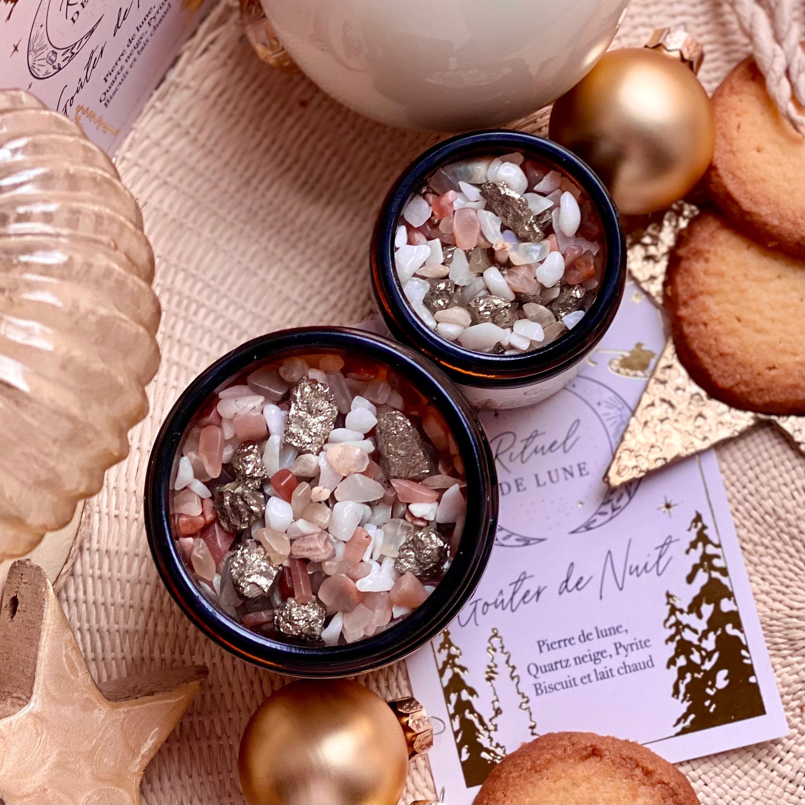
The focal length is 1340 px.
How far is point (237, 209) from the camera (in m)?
0.354
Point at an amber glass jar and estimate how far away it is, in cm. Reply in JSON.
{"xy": [494, 367], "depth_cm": 30.4}
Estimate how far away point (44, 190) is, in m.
0.264
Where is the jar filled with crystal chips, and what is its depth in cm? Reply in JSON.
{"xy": [320, 496], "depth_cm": 29.6}
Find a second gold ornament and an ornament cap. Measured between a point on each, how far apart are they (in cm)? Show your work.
Second gold ornament: at (642, 122), depth ≈ 32.1 cm
Ornament cap: at (414, 724), depth ≈ 31.7 cm
Offset in the image plane ≈ 15.3 cm
Depth offset = 32.1 − 31.7 = 0.4 cm
Total distance = √(offset in the image plane² + depth offset²) = √(15.3² + 0.4²) = 15.3 cm
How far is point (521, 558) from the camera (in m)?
0.344
